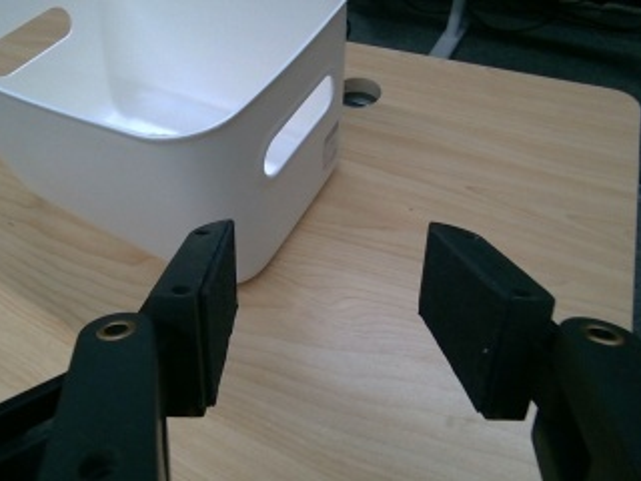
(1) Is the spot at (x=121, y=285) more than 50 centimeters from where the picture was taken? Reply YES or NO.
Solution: NO
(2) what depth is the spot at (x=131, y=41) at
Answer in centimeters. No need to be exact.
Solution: 40 centimeters
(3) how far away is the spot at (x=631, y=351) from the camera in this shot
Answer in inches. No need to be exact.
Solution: 3 inches
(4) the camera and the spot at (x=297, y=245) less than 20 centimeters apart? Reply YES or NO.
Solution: NO
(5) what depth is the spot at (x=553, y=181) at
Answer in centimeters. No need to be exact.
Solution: 36 centimeters
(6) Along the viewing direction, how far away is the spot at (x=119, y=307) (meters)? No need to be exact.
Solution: 0.30 meters
